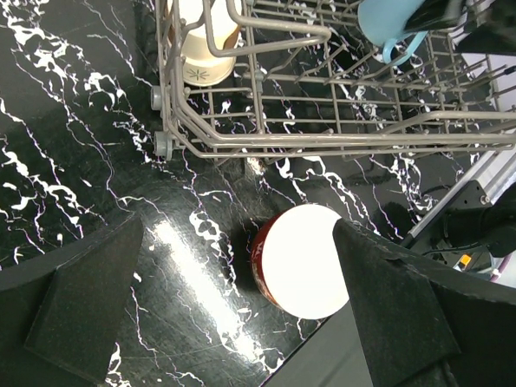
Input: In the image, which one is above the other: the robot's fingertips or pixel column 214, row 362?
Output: In the image, the robot's fingertips are above pixel column 214, row 362.
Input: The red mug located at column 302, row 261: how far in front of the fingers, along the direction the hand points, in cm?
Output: Roughly 7.3 centimeters.
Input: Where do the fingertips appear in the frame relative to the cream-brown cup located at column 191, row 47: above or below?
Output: In the frame, the fingertips are below the cream-brown cup located at column 191, row 47.
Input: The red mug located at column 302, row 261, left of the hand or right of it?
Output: right
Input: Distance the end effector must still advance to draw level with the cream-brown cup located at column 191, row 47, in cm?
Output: Close to 21.8 centimeters.
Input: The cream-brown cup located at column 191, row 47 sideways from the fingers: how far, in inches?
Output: I'd say 1.9 inches left.
